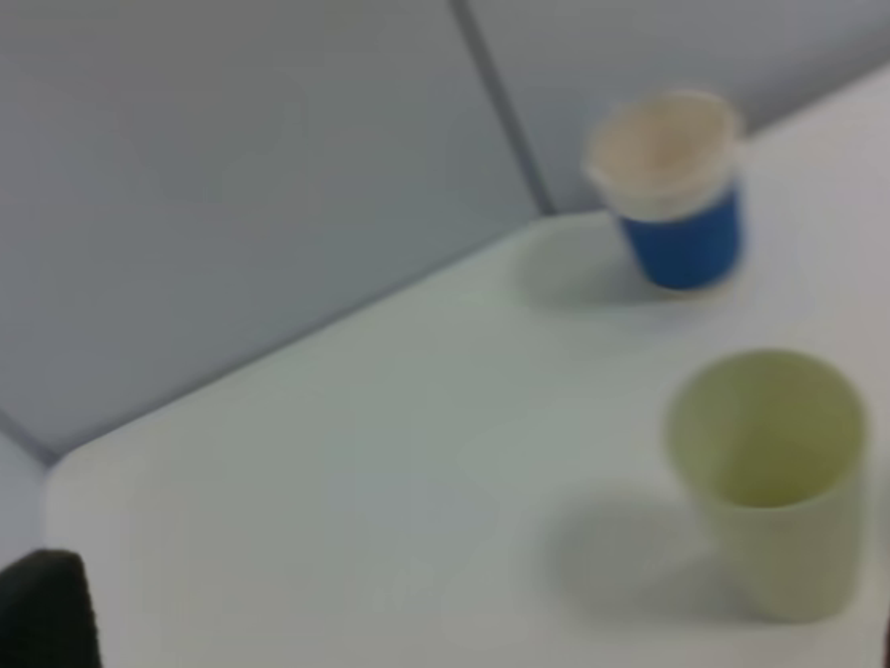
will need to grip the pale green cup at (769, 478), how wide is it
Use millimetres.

61 mm.

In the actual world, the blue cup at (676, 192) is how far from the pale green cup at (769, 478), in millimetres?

159 mm.

